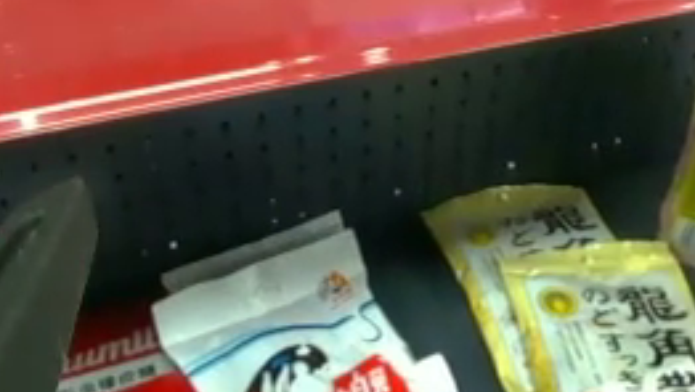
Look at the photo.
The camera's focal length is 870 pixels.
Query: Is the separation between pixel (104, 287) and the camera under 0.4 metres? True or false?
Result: false
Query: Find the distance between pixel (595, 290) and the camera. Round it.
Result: 0.60 metres
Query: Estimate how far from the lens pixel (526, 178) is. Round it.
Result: 0.70 metres
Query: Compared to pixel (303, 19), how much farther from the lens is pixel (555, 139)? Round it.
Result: 0.52 metres
